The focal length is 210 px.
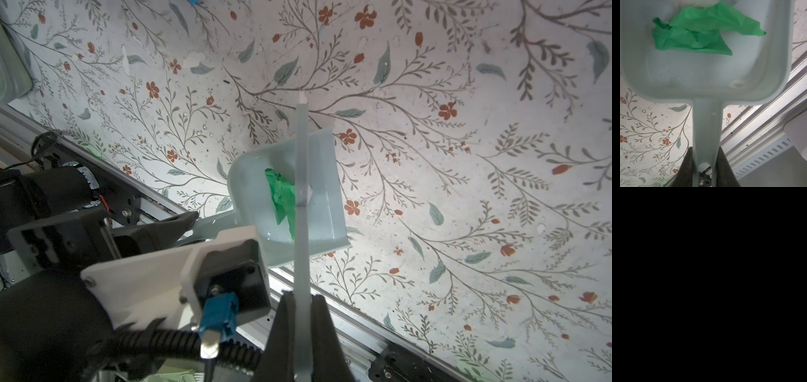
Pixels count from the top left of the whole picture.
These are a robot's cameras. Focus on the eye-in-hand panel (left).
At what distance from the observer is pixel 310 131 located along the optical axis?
22.8 centimetres

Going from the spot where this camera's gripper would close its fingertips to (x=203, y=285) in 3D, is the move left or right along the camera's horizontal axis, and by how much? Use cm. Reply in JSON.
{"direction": "left", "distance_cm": 4.7}

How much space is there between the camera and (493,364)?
25.3 cm

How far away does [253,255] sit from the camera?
110 millimetres

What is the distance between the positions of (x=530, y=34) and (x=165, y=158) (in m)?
0.392

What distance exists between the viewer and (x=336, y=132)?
222 mm

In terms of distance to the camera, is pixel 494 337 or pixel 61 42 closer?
pixel 494 337

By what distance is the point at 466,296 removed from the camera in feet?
0.777

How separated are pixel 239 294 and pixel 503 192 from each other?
23.8 cm

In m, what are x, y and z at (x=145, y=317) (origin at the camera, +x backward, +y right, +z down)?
(-0.110, -0.081, 0.063)

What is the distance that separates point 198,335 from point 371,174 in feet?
0.625

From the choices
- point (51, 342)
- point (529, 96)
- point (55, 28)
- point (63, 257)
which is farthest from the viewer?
point (55, 28)

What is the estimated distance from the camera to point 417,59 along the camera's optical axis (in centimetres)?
18.5

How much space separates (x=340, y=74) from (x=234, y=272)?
0.608ft

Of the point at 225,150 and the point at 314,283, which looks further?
the point at 314,283

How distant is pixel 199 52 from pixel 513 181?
13.18 inches

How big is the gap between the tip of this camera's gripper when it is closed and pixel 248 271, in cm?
3.0

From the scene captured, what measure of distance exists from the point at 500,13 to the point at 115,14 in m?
0.384

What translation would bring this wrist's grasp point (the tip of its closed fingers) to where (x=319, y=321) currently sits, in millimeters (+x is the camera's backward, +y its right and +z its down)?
(20, 7, -6)

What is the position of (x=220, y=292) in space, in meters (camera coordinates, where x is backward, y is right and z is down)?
(-0.104, -0.040, 0.048)

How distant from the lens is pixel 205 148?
0.890ft

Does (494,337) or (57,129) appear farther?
(57,129)

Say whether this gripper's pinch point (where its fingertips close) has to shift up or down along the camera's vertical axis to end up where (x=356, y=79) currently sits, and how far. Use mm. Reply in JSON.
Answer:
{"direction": "up", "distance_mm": 144}

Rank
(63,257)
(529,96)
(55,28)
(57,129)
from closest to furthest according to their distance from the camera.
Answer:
(63,257)
(529,96)
(55,28)
(57,129)

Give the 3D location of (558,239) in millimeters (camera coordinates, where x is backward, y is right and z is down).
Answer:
(-196, 233, 47)

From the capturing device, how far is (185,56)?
9.52 inches

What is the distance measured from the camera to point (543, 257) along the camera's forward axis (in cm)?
20.4
